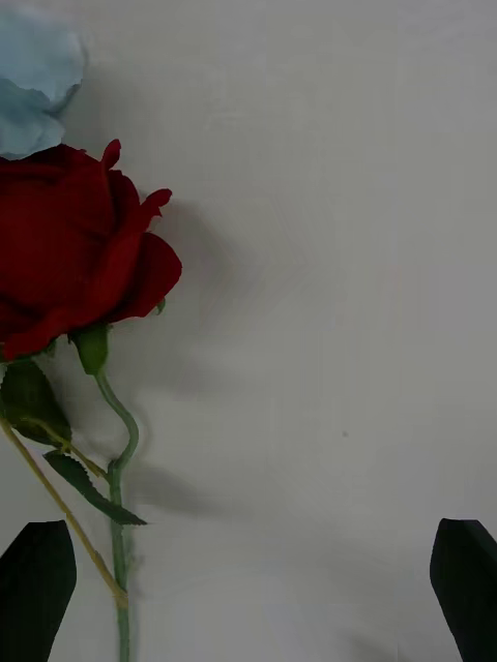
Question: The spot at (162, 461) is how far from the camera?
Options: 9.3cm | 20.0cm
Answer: 20.0cm

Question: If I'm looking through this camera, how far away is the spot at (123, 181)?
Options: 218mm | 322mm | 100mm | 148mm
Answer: 148mm

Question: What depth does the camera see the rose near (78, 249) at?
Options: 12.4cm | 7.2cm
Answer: 12.4cm

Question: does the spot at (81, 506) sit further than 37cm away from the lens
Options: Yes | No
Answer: No

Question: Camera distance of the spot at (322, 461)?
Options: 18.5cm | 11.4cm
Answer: 18.5cm

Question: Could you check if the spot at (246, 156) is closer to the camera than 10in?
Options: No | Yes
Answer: Yes

